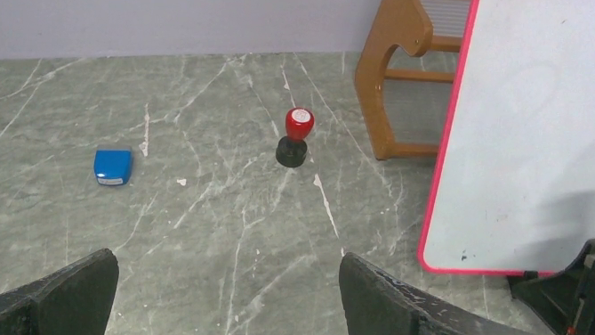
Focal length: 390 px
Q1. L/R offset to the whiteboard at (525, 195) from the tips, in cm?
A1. right: 29.7 cm

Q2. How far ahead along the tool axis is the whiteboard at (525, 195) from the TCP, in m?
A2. 0.184 m

